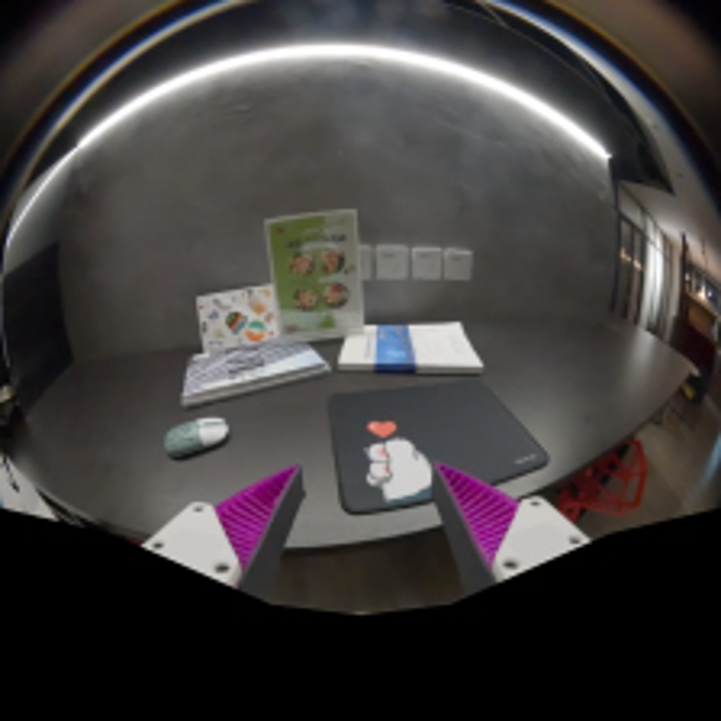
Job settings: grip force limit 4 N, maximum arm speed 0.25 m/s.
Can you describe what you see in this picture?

A dark desk against a grey wall holds a computer mouse, a black mat with a white cartoon animal and a red heart, some books or booklets, and a green sign, with two gripper fingers in front.

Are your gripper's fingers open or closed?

They are open, with a wide gap between them.

Estimate how far from the lens the mouse seen at [197, 436] is. [centimeters] Roughly is fine.

roughly 34 cm

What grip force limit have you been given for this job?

4 N

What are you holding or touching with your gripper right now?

My gripper isn't holding anything.

